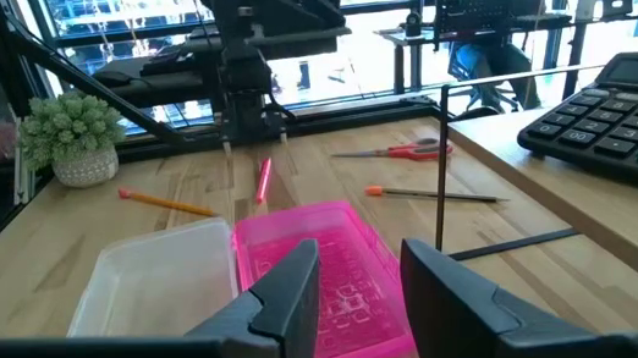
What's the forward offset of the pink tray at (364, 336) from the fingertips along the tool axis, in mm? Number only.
165

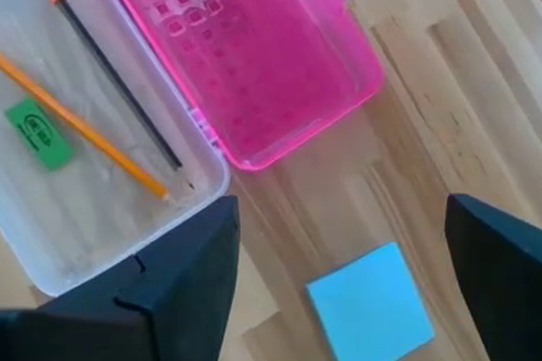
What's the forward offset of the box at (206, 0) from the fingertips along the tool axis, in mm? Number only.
274

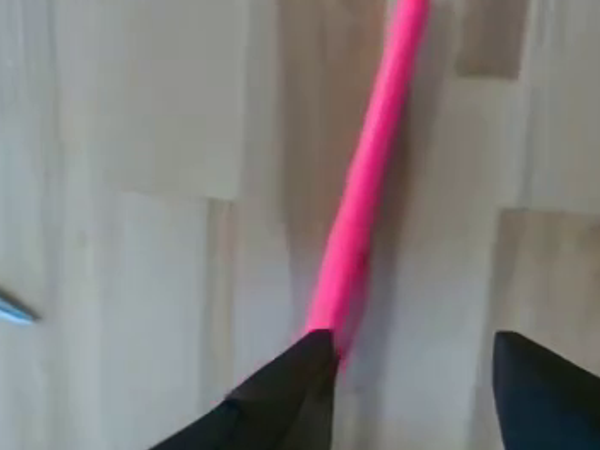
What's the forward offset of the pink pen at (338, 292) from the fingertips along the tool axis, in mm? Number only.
76

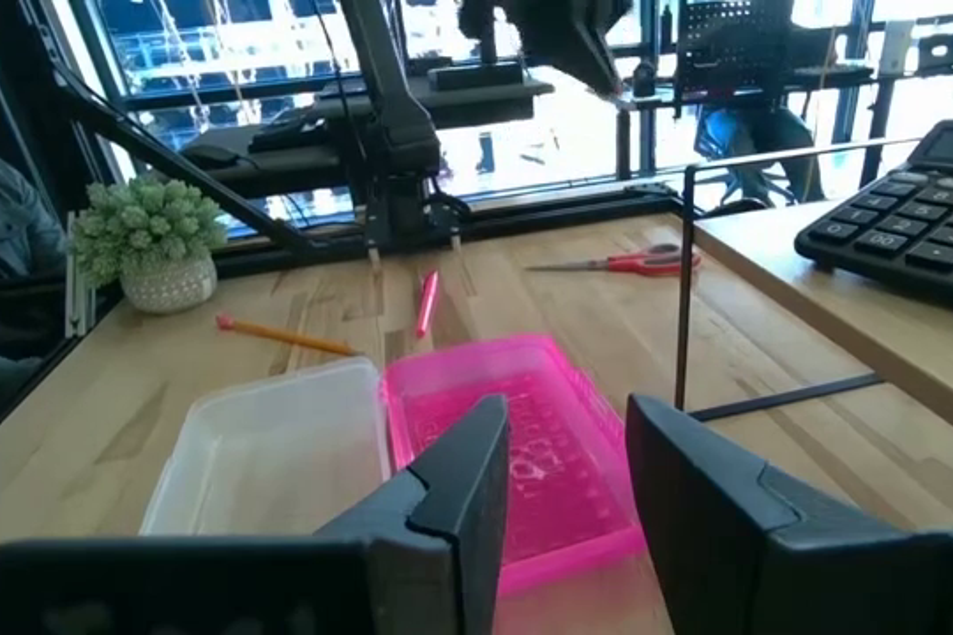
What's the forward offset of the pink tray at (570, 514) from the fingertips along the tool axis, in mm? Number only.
177

